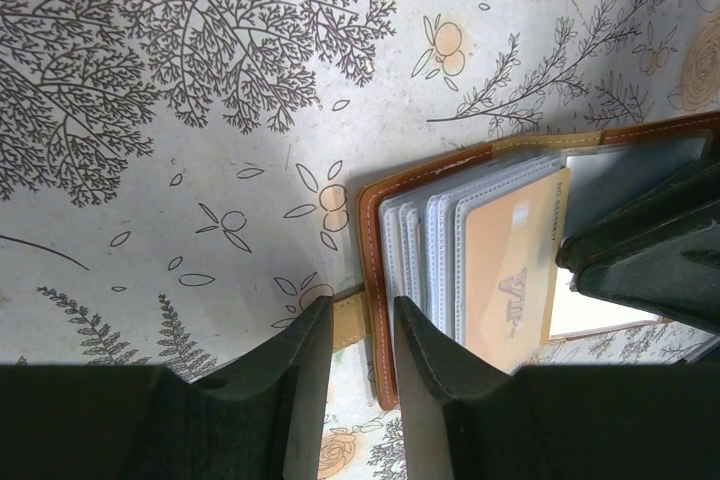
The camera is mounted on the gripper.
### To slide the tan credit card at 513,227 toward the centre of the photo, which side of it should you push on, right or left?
right

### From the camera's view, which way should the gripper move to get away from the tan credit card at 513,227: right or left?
left

